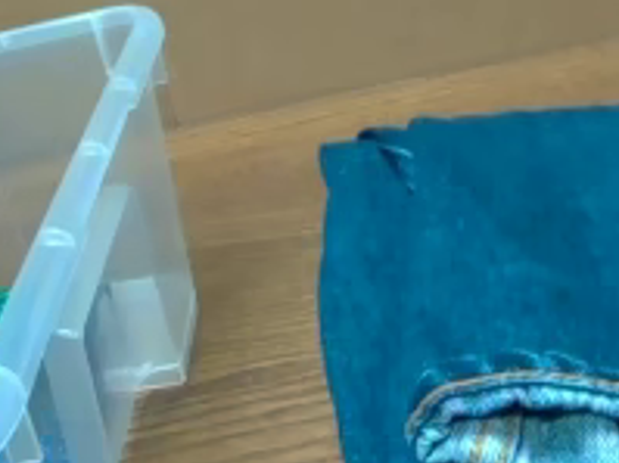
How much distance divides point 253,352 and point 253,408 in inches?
1.39

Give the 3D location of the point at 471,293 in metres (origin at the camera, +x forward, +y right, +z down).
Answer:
(0.304, 0.046, 0.017)

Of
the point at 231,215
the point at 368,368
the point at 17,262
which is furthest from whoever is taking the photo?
the point at 231,215

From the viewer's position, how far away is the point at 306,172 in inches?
21.83

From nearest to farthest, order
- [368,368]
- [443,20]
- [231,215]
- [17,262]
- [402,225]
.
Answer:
[368,368] < [402,225] < [17,262] < [231,215] < [443,20]

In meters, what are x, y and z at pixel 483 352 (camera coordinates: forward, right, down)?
(0.282, 0.046, 0.032)

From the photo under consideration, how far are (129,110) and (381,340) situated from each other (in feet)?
0.37

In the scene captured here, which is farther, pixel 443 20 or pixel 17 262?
pixel 443 20

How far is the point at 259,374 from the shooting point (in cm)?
41.6

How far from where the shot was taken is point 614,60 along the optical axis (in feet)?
1.95

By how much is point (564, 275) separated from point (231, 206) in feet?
0.82

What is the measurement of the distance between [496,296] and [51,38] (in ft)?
0.73

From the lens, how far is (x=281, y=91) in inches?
25.16

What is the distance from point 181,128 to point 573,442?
16.45 inches

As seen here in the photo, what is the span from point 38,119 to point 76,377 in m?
0.20

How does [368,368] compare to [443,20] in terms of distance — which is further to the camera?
[443,20]

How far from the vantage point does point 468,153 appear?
1.251ft

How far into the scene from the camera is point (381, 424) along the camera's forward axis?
11.69 inches

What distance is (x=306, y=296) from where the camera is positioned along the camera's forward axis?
0.46m

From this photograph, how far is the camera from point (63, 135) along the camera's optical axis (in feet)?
1.46

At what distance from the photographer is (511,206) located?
351 millimetres

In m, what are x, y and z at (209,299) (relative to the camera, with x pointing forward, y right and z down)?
(0.469, -0.047, 0.031)
